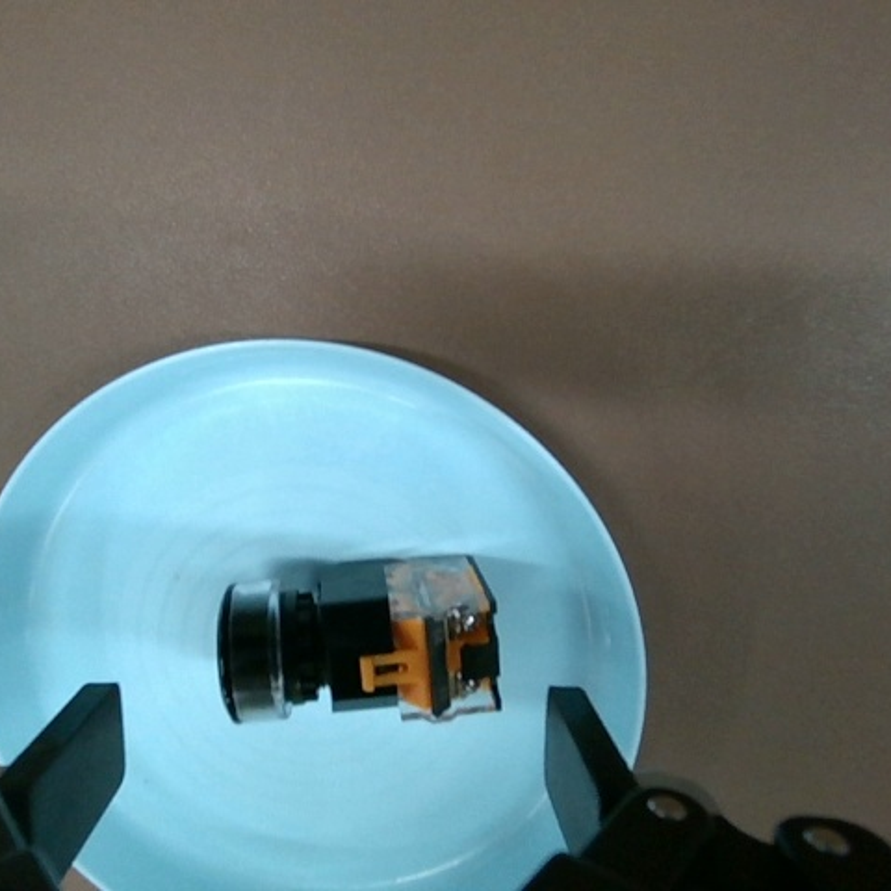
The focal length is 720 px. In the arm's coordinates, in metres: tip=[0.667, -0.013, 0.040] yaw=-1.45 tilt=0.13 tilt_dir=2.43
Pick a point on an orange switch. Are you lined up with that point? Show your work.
Orange switch: pixel (364, 641)
Where the gripper would land: (338, 710)
Gap right in the picture ≈ 0.006 m
Gap up in the picture ≈ 0.016 m
Picture right, in the arm's axes = (cos(yaw), sin(yaw)) = (cos(-1.45), sin(-1.45)) = (0.121, -0.993)
Picture up, in the arm's axes = (-sin(yaw), cos(yaw)) = (0.993, 0.121)
Move = gap right × picture right + gap up × picture up = 0.006 × (0.121, -0.993) + 0.016 × (0.993, 0.121) = (0.017, -0.004) m
New position = tip + move = (0.667, -0.013) + (0.017, -0.004) = (0.684, -0.017) m
Length of the move = √(0.017² + (-0.004)²) = 0.017 m
Lined up (within 0.02 m)? 0.017 < 0.02, so yes
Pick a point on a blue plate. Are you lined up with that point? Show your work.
Blue plate: pixel (58, 539)
Where the gripper would land: (338, 710)
Gap right in the picture ≈ -0.084 m
Gap up in the picture ≈ 0.033 m
Picture right, in the arm's axes = (cos(yaw), sin(yaw)) = (cos(-1.45), sin(-1.45)) = (0.121, -0.993)
Picture up, in the arm's axes = (-sin(yaw), cos(yaw)) = (0.993, 0.121)
Move = gap right × picture right + gap up × picture up = -0.084 × (0.121, -0.993) + 0.033 × (0.993, 0.121) = (0.023, 0.087) m
New position = tip + move = (0.667, -0.013) + (0.023, 0.087) = (0.690, 0.074) m
Length of the move = √(0.023² + 0.087²) = 0.090 m
Lined up (within 0.02 m)? 0.090 ≥ 0.02, so no
